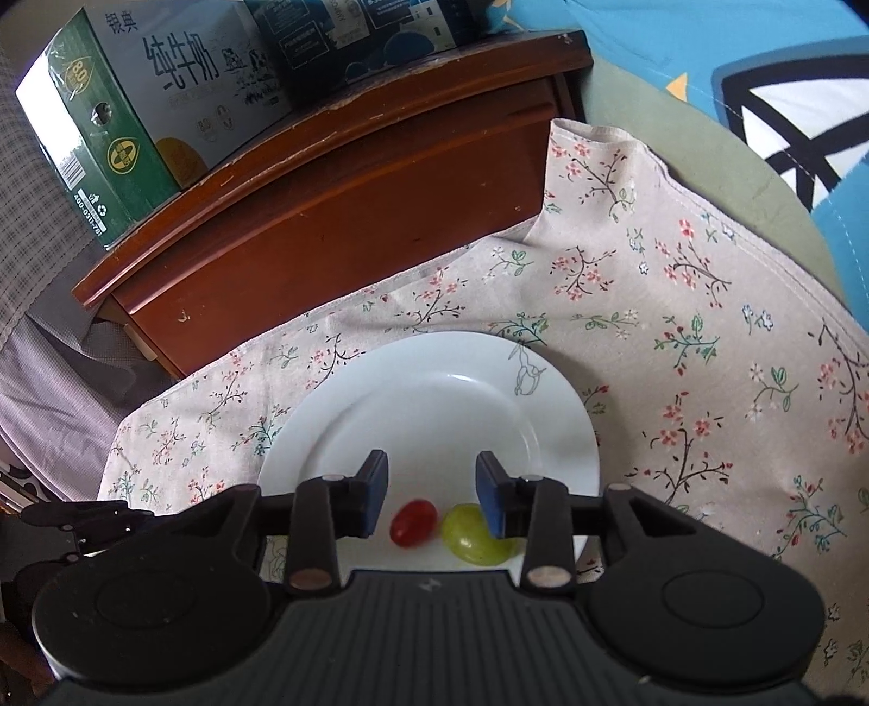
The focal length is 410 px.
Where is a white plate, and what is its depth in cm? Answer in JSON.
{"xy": [435, 401], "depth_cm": 25.1}
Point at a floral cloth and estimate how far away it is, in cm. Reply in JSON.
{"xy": [719, 373], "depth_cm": 18.5}
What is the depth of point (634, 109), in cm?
19.1
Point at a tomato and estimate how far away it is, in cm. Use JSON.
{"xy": [414, 523], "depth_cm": 18.7}
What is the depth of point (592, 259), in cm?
28.1
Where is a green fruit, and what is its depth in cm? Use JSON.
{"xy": [466, 535], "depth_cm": 16.5}
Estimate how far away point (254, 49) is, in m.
0.36
